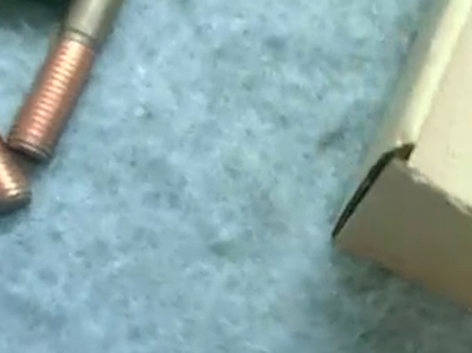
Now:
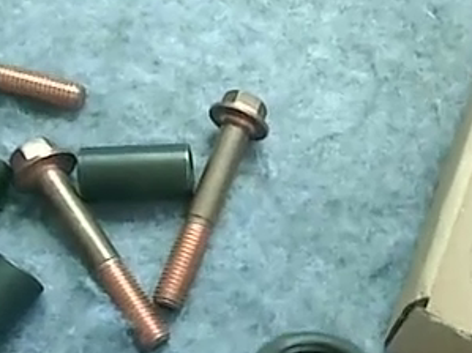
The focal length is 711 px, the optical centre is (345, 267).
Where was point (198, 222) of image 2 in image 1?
[77, 40]
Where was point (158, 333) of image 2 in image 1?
[13, 189]
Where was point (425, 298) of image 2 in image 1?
[408, 146]
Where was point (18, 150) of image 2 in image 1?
out of view
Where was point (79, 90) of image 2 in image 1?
out of view
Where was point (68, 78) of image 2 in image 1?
out of view
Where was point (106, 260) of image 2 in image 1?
out of view
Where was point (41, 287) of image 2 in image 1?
out of view
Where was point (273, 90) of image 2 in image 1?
out of view
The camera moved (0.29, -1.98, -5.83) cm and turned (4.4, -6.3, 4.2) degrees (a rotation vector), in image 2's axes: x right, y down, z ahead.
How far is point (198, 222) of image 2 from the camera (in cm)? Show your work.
Match in image 1: (77, 40)
Lens distortion: small
Without the rotation = (77, 40) rotated by (-4.4, 6.3, -4.2) degrees = (154, 122)
Parallax in y = 122 - 222 = -100 px
Pixels from centre = 122 - 267 = -145 px
Depth = (focal length × move down - pixels from centre × move ahead) / parallax = (711 × (-1.98) - (-145) × (-5.83)) / (-100) = (-1407.78 - 845.35) / (-100) = -2253.13 / (-100) = 22.5 cm
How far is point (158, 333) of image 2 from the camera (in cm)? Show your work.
Match in image 1: (13, 189)
Lens distortion: small
Without the rotation = (13, 189) rotated by (-4.4, 6.3, -4.2) degrees = (102, 267)
Parallax in y = 267 - 333 = -66 px
Pixels from centre = 267 - 267 = 0 px
Depth = (focal length × move down - pixels from centre × move ahead) / parallax = (711 × (-1.98) - 0 × (-5.83)) / (-66) = (-1407.78 - 0) / (-66) = -1407.78 / (-66) = 21.3 cm
